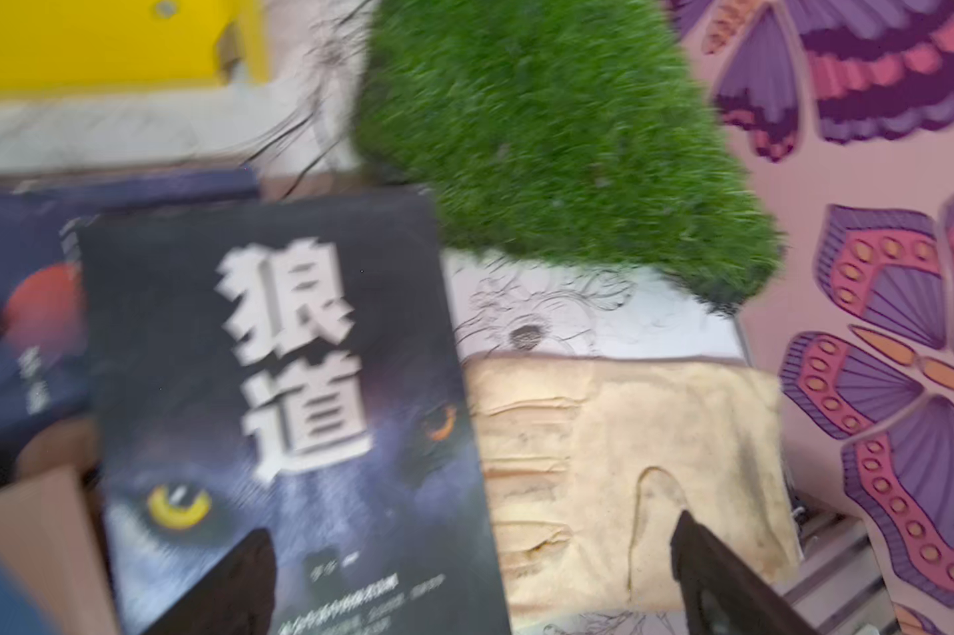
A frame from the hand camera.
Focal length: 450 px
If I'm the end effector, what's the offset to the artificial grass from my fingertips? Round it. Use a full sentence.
Using the gripper's own axes, the move from the fingertips to the artificial grass is 3 cm to the right, 7 cm up and 23 cm forward.
